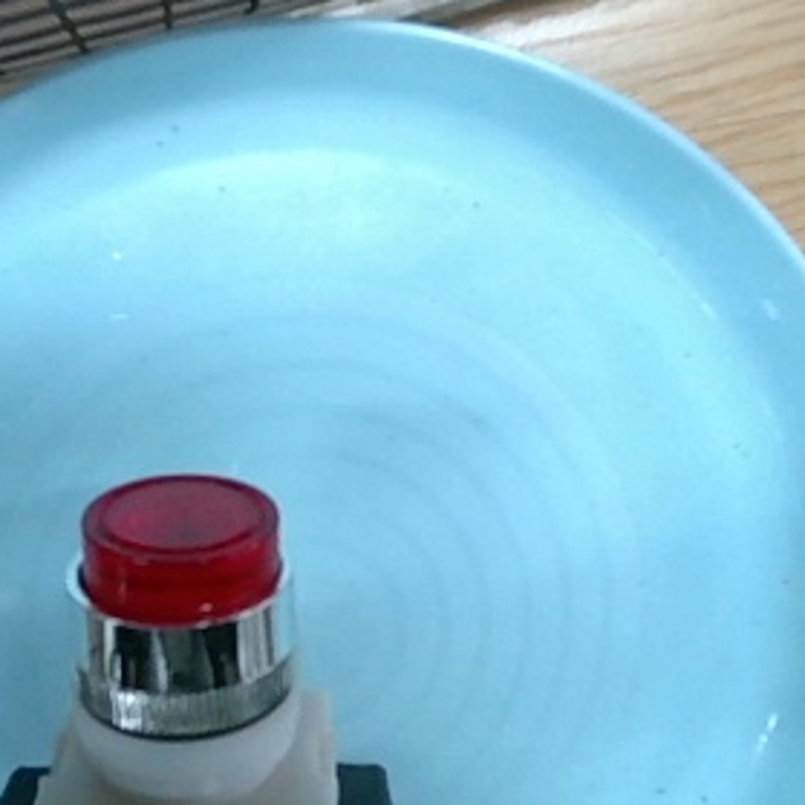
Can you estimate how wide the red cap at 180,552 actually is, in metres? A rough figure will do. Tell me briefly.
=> Measured across, the red cap at 180,552 comes to 0.02 metres.
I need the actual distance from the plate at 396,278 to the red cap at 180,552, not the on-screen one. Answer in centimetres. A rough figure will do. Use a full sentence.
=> A straight line from the plate at 396,278 to the red cap at 180,552 would be 8 centimetres long.
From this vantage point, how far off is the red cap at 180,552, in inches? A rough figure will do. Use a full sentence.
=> In camera coordinates, the red cap at 180,552 has a depth of 5 inches.
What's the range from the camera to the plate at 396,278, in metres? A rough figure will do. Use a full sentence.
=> Along the camera's viewing axis, the plate at 396,278 is 0.19 metres out.
